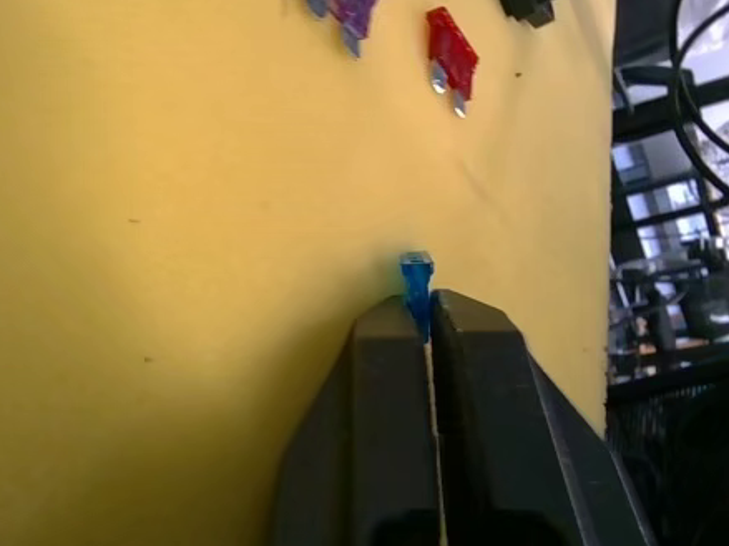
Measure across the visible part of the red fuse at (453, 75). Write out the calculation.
Actual span ≈ 2.1 cm
Edge pixels: (451, 15), (455, 111)
Apparent span = √((455 - 451)² + (111 - 15)²) = 96 px
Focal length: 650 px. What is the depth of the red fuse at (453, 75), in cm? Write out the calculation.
Distance = focal length × actual span / apparent span = 650 × 2.1 / 96 = 14.2 cm
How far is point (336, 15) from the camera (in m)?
0.11
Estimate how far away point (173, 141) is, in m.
0.07
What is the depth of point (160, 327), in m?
0.07
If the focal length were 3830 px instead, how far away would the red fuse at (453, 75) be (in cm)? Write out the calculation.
Distance = focal length × actual span / apparent span = 3830 × 2.1 / 96 = 83.8 cm
